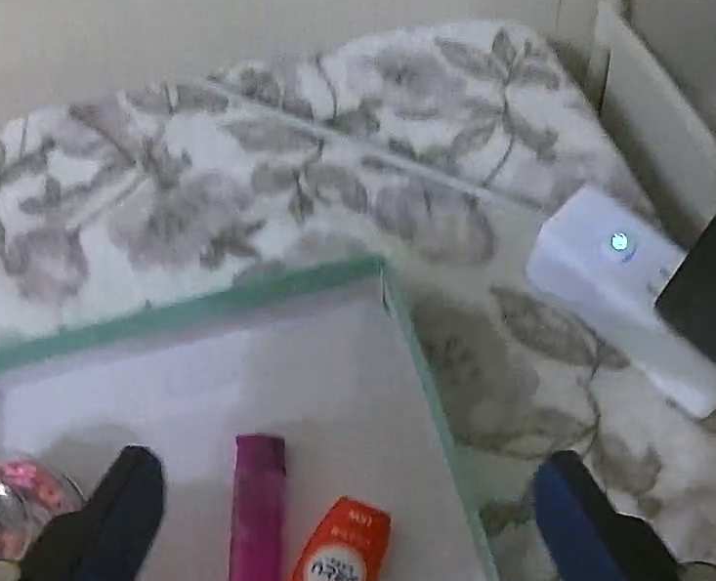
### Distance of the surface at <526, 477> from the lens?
Approximately 227 millimetres.

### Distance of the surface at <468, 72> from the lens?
Approximately 360 millimetres.

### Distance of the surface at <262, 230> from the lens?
Approximately 297 millimetres.

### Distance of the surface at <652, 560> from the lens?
Approximately 73 millimetres.

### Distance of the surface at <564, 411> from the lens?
Approximately 240 millimetres.

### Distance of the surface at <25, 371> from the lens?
Approximately 247 millimetres.

